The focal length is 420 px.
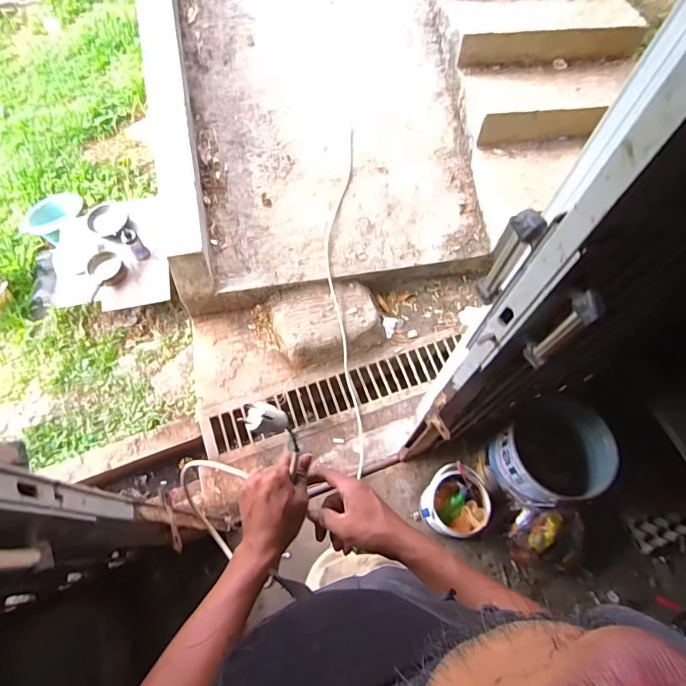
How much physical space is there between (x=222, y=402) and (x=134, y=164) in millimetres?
1583

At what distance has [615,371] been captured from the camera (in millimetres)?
1323

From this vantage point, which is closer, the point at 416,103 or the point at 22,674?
the point at 22,674

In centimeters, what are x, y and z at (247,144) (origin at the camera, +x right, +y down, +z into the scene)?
(-38.9, -80.7, 171.5)

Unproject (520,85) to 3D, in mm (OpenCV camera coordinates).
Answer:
(760, -1100, 1807)

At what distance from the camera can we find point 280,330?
64.75 inches

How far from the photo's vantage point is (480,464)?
4.609 feet

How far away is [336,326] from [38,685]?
1313mm

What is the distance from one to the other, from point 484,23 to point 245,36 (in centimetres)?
98.4

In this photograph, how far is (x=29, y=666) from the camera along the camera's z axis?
3.527ft

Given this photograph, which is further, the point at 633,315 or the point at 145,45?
the point at 145,45

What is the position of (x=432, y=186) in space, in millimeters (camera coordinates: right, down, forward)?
(373, -653, 1761)

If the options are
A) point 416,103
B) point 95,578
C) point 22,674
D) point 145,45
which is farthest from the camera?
point 416,103

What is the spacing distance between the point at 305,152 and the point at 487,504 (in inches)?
57.31

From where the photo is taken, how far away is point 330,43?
1808mm

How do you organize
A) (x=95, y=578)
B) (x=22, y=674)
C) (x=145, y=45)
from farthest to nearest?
(x=145, y=45)
(x=95, y=578)
(x=22, y=674)

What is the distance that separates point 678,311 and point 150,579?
5.250 ft

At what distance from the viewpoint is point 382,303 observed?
1752 millimetres

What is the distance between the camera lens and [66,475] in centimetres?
160.7

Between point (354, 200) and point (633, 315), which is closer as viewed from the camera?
point (633, 315)

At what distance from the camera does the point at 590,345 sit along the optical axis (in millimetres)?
1347

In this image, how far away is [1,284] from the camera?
1.993m

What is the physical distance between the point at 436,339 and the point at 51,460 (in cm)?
159.3
